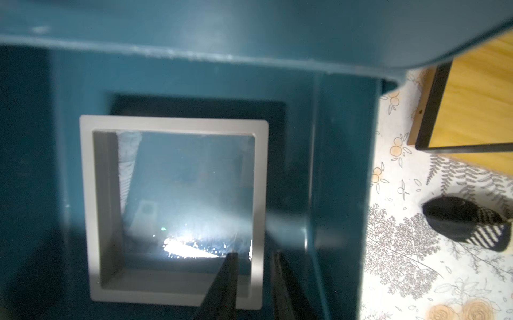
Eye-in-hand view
tool tip to the grey brooch box at pixel [174, 211]: 6.6 cm
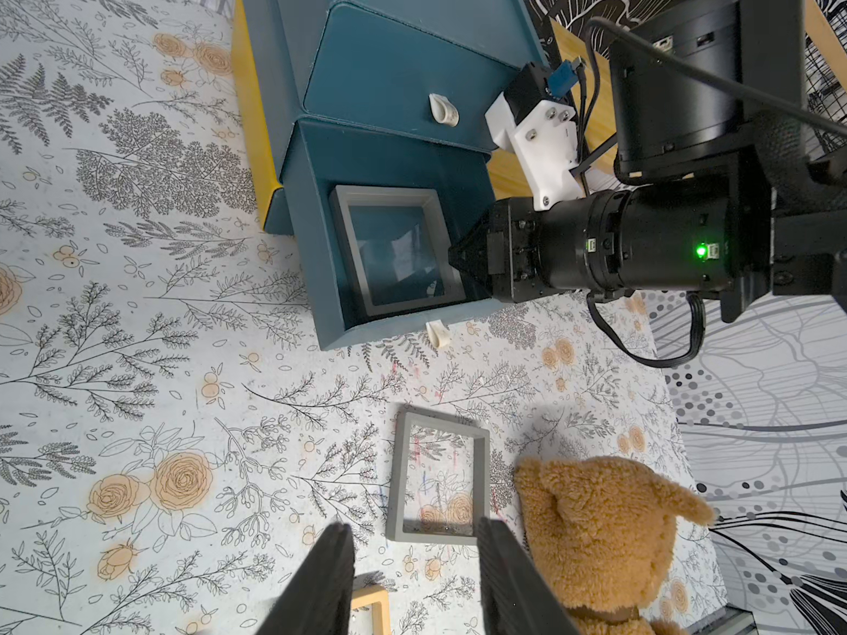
tool tip to the grey box at pixel [439, 480]: 30.7 cm
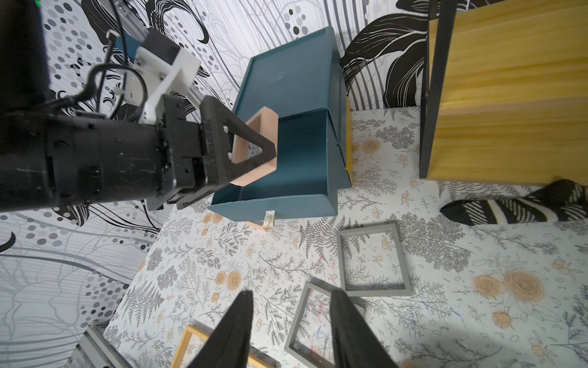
tool tip to the striped sock at pixel [516, 207]: 40.4 cm
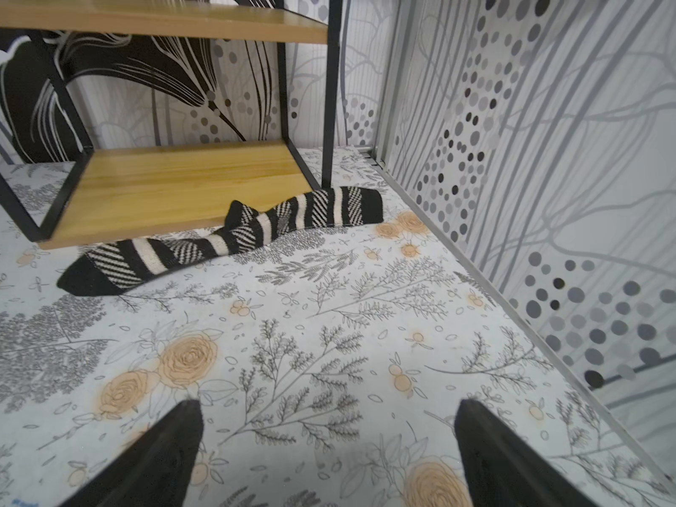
tool tip to the striped sock at pixel [226, 242]: 21.0 cm
